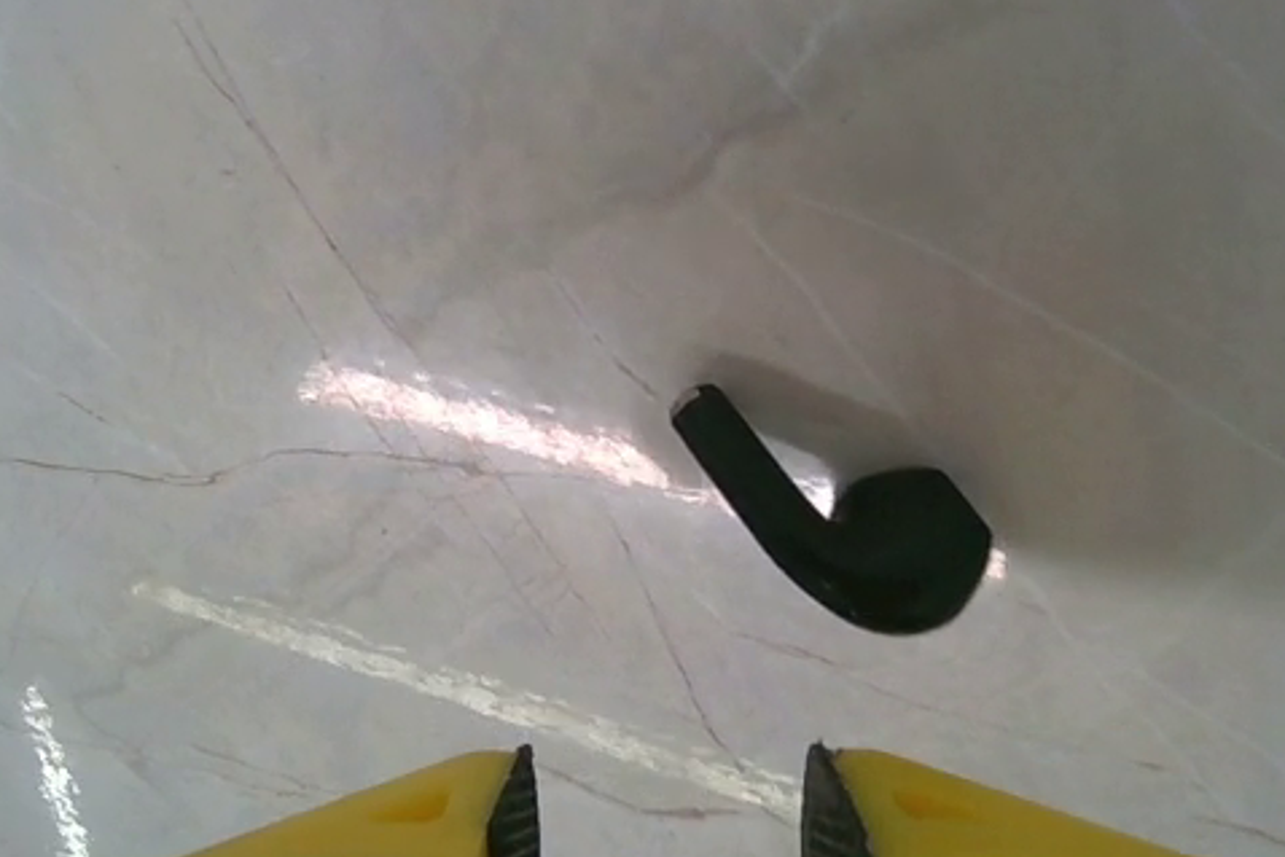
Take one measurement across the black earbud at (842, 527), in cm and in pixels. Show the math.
True size ≈ 2.8 cm
Edges: (710, 478), (979, 579)
Size in pixels = √((979 − 710)² + (579 − 478)²) = 287 px
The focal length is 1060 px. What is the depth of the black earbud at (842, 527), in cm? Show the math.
Distance from the camera = focal length × true size ÷ size in pixels = 1060 × 2.8 ÷ 287 = 10.3 cm
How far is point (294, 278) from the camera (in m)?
0.113
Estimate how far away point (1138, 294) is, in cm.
9.1
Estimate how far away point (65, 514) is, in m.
0.140
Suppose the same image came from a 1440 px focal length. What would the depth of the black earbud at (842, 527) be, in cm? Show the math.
Distance from the camera = focal length × true size ÷ size in pixels = 1440 × 2.8 ÷ 287 = 14.0 cm
